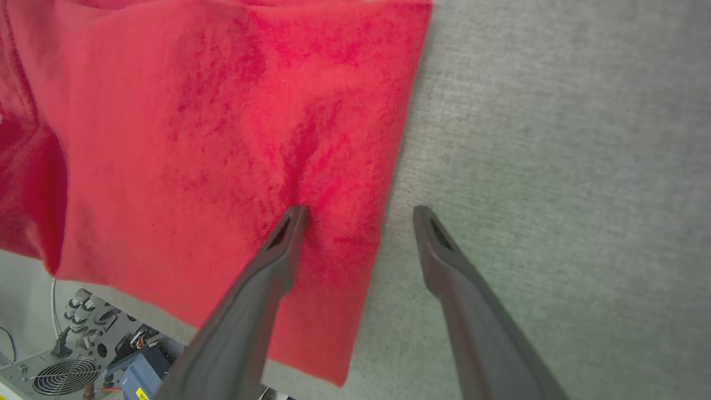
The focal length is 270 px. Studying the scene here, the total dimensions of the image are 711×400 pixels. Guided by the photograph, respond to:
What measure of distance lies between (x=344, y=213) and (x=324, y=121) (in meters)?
0.04

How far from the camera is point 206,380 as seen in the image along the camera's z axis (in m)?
0.05

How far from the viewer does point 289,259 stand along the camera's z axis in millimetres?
87

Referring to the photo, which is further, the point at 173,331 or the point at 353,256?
the point at 173,331

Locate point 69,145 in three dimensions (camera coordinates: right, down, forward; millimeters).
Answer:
(-165, -30, 150)

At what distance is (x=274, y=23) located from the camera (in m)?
0.11

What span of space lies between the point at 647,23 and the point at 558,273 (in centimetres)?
9.5

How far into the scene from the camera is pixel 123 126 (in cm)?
13.6

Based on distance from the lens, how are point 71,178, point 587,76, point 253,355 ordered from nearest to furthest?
1. point 253,355
2. point 587,76
3. point 71,178

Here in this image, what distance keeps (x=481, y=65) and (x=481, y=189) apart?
4.7cm

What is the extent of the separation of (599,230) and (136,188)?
0.21 m

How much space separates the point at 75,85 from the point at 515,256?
0.23 metres

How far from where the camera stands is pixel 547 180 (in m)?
0.10

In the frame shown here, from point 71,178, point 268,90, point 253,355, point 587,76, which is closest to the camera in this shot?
point 253,355

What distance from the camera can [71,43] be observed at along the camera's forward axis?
0.14 m

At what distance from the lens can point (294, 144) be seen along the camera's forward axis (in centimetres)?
11.5

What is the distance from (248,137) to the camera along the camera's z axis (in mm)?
124

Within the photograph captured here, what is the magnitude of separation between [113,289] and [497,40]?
253mm

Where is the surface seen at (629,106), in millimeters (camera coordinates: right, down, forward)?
(97, -32, 91)

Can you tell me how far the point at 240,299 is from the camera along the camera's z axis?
7.0 cm

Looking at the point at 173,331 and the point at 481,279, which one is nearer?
the point at 481,279

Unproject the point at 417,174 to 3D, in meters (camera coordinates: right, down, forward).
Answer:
(0.026, -0.009, 0.110)

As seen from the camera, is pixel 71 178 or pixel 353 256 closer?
pixel 353 256
